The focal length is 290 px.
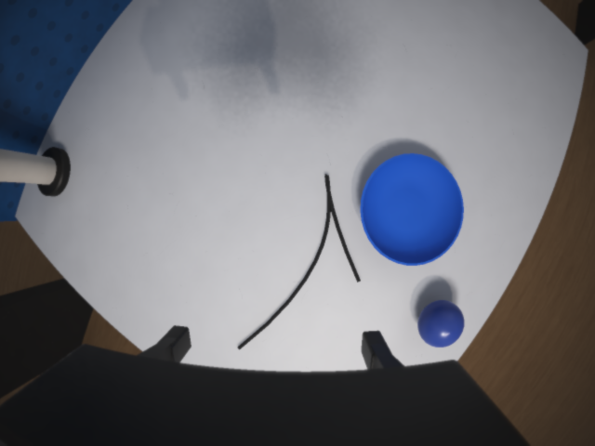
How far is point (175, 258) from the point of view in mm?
401

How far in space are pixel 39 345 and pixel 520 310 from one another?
2.532 metres

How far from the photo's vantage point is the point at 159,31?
392 mm

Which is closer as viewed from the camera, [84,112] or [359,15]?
[359,15]

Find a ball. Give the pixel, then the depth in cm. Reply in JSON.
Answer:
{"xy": [441, 323], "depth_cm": 32.4}

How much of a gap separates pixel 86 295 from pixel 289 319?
1.181 feet

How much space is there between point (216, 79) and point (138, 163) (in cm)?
17.5

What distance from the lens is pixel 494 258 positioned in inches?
14.87

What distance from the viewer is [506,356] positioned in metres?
1.269

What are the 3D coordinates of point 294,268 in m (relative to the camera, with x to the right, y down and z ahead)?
(-0.004, 0.061, 0.393)

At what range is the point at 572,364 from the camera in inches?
48.85

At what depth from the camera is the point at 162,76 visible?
394 mm

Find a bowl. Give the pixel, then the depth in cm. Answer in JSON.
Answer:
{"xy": [412, 209], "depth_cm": 37.8}

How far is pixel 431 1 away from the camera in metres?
0.367

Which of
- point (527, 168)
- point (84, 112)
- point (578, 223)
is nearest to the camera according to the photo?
point (527, 168)

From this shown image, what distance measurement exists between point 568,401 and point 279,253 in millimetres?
2634

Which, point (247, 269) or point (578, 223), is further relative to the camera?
point (578, 223)

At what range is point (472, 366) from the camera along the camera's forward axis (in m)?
1.282

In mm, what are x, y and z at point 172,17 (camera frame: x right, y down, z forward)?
(-219, -357, 390)
